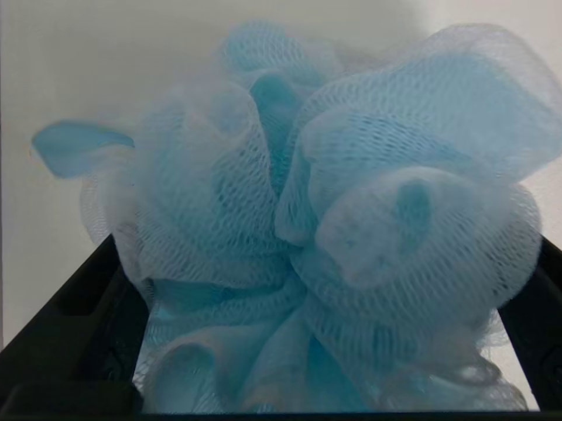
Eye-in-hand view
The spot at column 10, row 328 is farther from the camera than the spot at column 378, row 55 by 79 mm.
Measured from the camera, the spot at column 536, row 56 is 124 mm away.
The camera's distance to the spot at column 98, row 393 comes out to 58 mm.
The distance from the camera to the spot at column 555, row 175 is 146 mm.
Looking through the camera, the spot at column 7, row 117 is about 175 mm away.
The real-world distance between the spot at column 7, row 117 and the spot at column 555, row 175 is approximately 239 mm.
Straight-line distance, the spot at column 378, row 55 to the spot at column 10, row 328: 246 mm.
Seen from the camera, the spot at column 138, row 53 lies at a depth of 156 mm.
